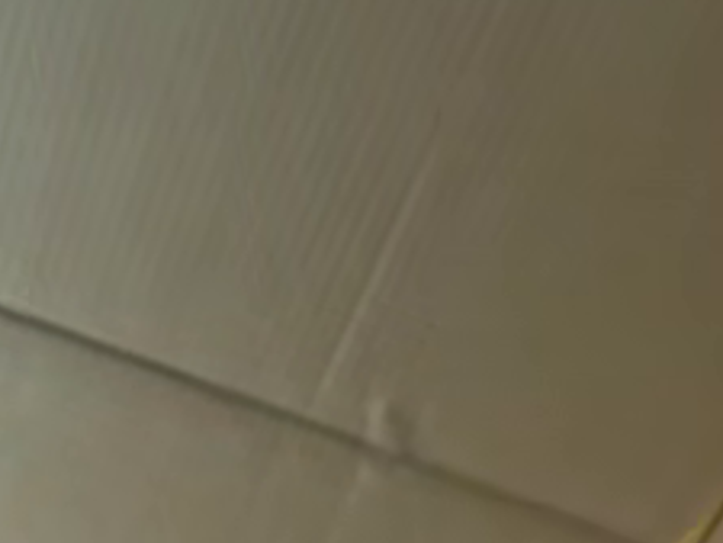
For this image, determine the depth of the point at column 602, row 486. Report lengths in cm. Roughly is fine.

55

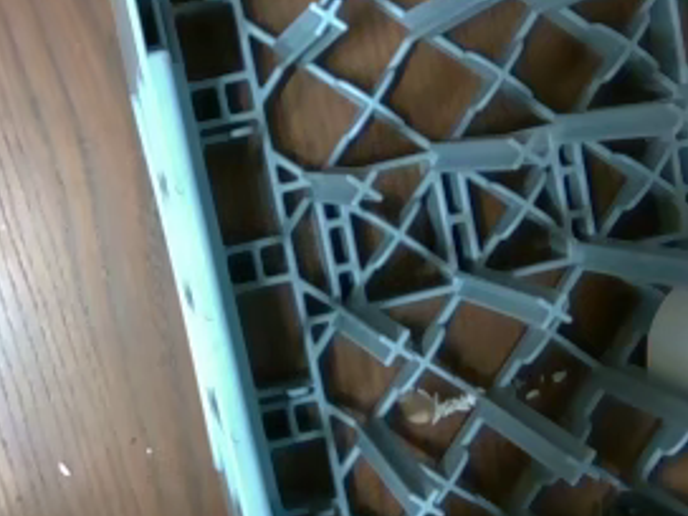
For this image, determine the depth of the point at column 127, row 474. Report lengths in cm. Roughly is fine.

35

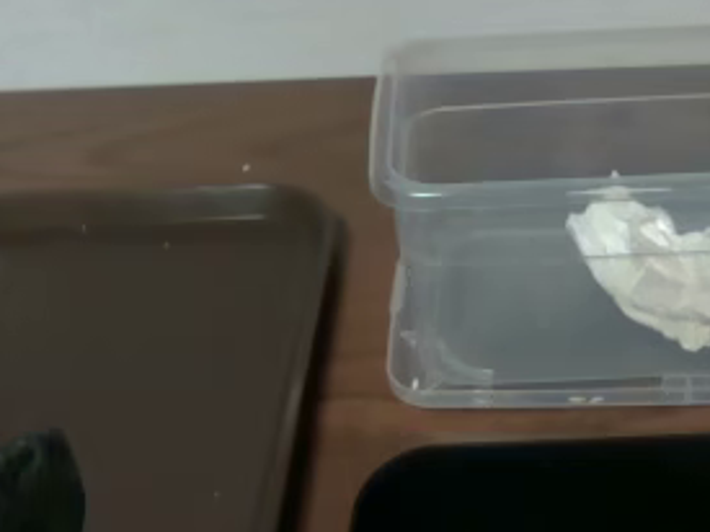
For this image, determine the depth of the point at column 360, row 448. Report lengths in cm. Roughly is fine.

33

